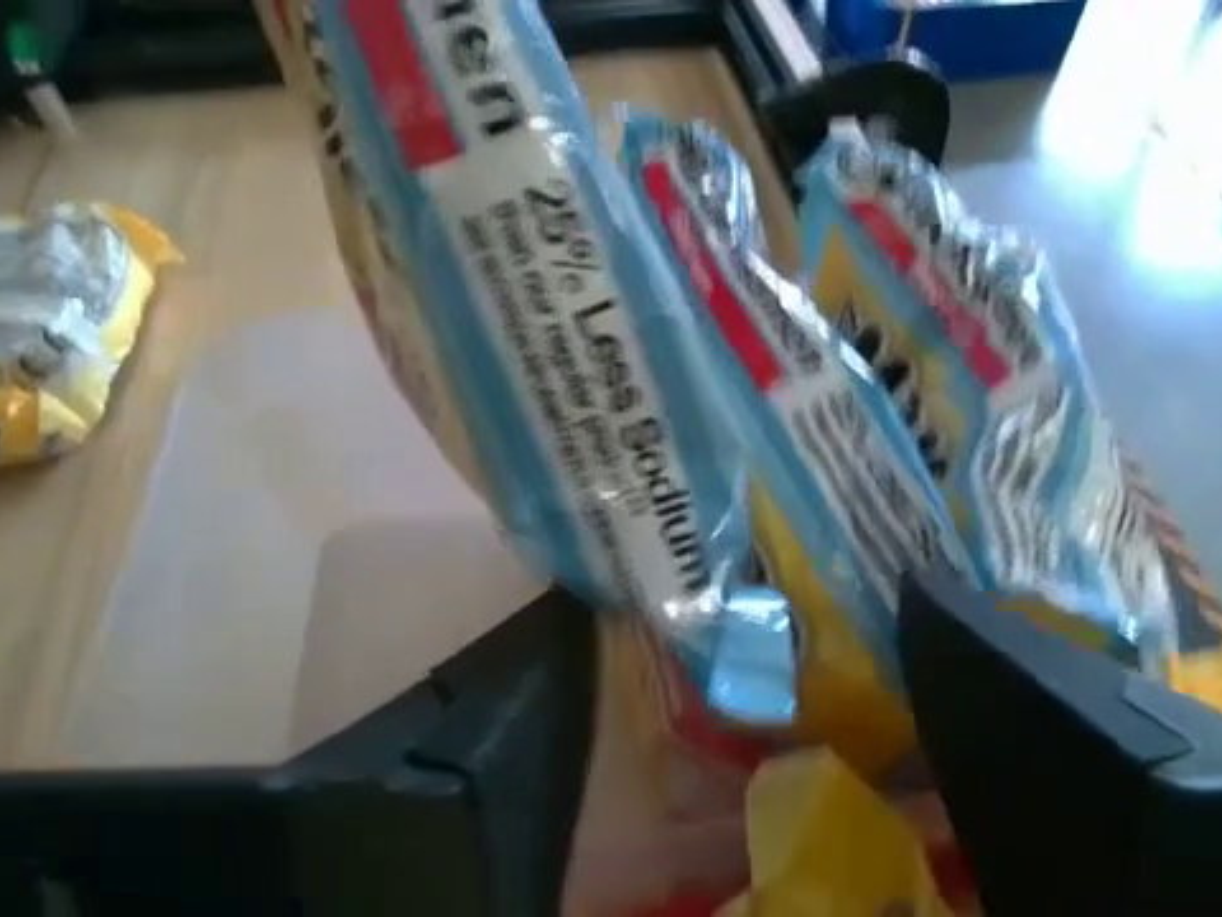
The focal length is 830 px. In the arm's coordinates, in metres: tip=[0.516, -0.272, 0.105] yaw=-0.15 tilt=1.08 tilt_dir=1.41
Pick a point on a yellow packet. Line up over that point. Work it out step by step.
Yellow packet: at (836, 816)
Where the gripper would land: (766, 599)
Offset right in the picture: about 0.008 m
Offset up in the picture: about -0.025 m
Picture right, in the arm's axes = (cos(yaw), sin(yaw)) = (cos(-0.15), sin(-0.15)) = (0.989, -0.149)
Picture up, in the arm's axes = (-sin(yaw), cos(yaw)) = (0.149, 0.989)
Move = offset right * picture right + offset up * picture up = 0.008 * (0.989, -0.149) + (-0.025) * (0.149, 0.989) = (0.004, -0.026) m
Goal = tip + move = (0.516, -0.272) + (0.004, -0.026) = (0.520, -0.298) m
Distance to move = sqrt(0.004^2 + (-0.026)^2) = 0.026 m
Lined up before moving (within 0.02 m)? 0.026 >= 0.02, so no
